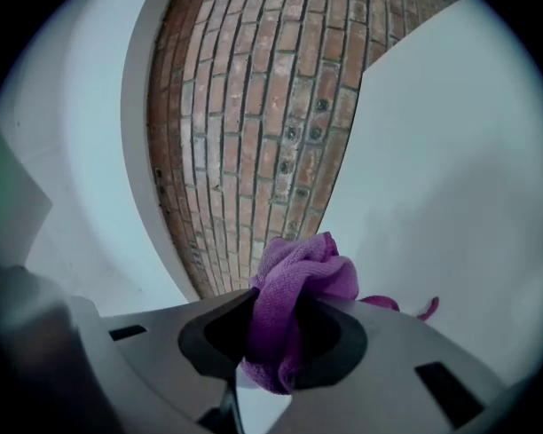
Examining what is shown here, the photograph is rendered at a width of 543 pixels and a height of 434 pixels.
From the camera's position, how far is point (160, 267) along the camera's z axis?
578 millimetres

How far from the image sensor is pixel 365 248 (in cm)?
20.1

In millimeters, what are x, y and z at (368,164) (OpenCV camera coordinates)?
(188, -103, 218)

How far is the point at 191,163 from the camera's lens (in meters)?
0.42

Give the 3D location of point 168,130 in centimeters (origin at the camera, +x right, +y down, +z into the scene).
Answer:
(-37.4, -31.6, 37.1)

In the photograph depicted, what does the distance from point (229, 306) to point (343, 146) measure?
1.348 ft

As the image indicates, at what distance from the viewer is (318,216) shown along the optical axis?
430mm

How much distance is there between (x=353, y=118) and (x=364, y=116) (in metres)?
0.06

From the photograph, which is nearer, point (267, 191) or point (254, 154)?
point (254, 154)

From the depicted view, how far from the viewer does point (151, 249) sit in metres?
0.51

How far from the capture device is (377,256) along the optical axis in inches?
6.68

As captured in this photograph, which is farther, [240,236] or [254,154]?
[240,236]

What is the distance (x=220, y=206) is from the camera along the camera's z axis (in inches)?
19.27

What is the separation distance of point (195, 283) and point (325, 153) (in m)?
1.15

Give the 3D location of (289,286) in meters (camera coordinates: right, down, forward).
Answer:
(0.011, 0.042, 0.075)

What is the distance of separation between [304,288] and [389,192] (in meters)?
0.19

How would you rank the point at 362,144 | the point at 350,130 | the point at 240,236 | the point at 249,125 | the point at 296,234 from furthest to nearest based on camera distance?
the point at 240,236
the point at 296,234
the point at 249,125
the point at 350,130
the point at 362,144

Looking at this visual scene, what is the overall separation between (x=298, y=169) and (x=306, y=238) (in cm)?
25.0

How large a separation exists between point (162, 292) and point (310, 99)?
4.789 feet

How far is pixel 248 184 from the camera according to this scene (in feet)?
1.39

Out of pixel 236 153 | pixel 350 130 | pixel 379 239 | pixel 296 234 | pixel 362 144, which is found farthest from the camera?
pixel 296 234

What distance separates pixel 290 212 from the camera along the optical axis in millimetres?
446

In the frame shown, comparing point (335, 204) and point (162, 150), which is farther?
point (162, 150)
